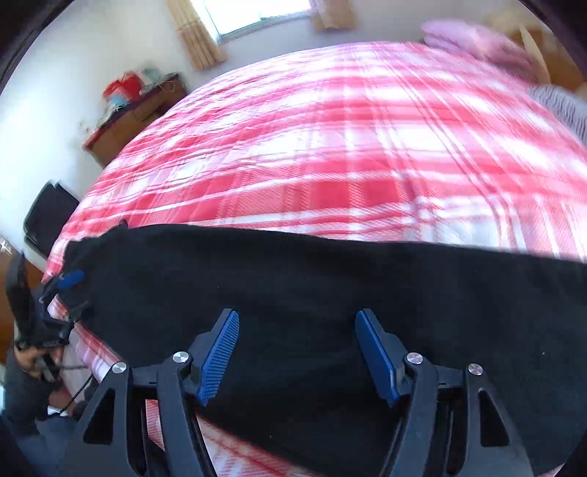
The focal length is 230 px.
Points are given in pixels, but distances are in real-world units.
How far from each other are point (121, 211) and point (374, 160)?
43.5 centimetres

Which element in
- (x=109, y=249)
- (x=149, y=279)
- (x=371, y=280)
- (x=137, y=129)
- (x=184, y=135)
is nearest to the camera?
(x=371, y=280)

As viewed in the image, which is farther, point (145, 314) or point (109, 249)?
point (109, 249)

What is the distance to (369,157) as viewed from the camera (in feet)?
0.664

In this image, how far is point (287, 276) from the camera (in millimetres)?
155

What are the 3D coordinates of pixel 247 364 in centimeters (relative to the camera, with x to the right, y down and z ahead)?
(-3.1, 7.0, 12.7)

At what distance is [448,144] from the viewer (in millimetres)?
186

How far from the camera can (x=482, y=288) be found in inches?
4.23

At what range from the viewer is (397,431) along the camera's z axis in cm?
4.4

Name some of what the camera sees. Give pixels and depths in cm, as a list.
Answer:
- wooden cabinet [135,113]: 137.1 cm

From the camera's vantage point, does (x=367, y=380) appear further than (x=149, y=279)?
No

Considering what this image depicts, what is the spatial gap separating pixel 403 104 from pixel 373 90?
8.5 cm

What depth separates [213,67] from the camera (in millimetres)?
1645

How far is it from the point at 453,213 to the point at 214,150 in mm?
342

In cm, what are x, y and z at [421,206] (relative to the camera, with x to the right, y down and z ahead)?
(9.1, -3.4, 14.4)

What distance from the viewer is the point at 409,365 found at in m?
0.069

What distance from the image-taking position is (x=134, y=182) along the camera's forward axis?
0.387 meters

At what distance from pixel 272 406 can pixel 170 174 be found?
375mm
